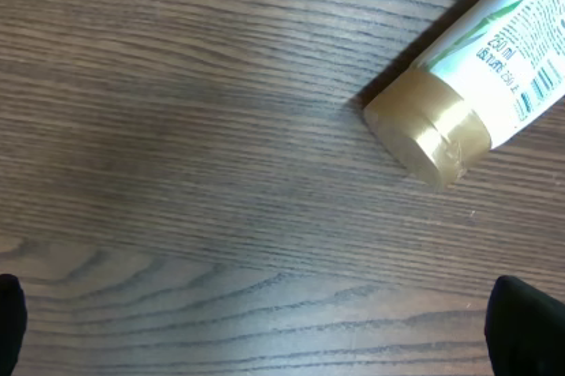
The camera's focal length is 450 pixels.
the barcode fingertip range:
15.2 cm
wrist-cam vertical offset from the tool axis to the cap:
Up 0.3 cm
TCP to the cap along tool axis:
8.5 cm
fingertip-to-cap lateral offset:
Right 6.9 cm
